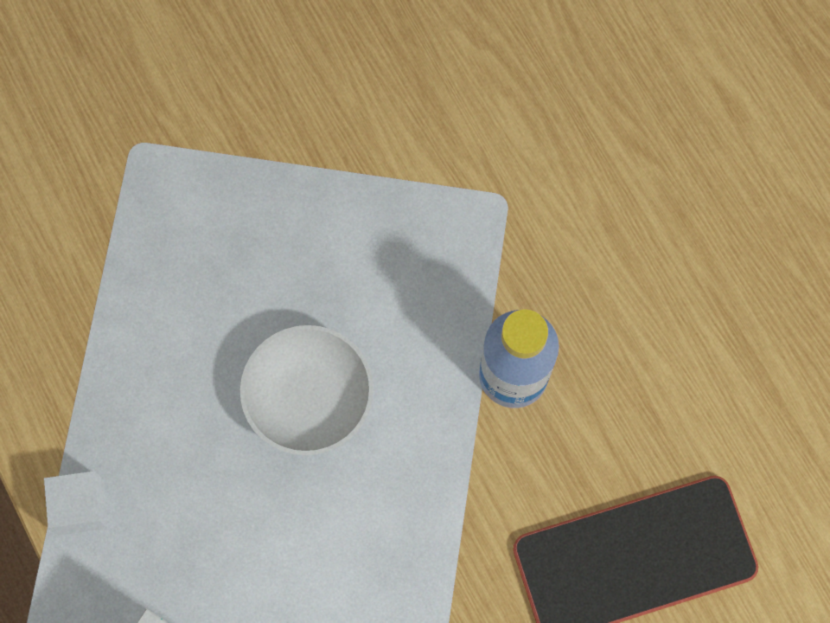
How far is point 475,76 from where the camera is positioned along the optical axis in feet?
3.998

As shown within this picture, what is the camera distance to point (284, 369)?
45.15 inches

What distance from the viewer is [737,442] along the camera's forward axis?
1.140 meters

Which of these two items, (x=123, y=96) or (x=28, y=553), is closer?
(x=123, y=96)

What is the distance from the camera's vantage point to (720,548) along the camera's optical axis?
111.0cm

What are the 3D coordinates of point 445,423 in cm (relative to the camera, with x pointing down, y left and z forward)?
(8.0, -2.2, 114.2)

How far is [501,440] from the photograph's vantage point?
1.139 m

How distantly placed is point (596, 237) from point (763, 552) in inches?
10.16

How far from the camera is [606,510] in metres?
1.117

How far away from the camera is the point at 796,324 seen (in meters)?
1.165

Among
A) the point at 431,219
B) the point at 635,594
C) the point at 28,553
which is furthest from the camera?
the point at 28,553

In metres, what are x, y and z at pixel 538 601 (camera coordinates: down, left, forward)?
(0.200, -0.085, 1.099)

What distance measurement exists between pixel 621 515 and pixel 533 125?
0.303 metres

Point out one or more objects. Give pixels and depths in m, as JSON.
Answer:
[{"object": "bottle", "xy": [518, 358], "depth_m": 1.053}]

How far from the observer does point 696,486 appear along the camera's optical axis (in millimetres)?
1122

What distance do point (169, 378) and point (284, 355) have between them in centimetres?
8.5

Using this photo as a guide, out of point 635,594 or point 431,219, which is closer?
point 635,594

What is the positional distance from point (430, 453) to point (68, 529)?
25.8 cm
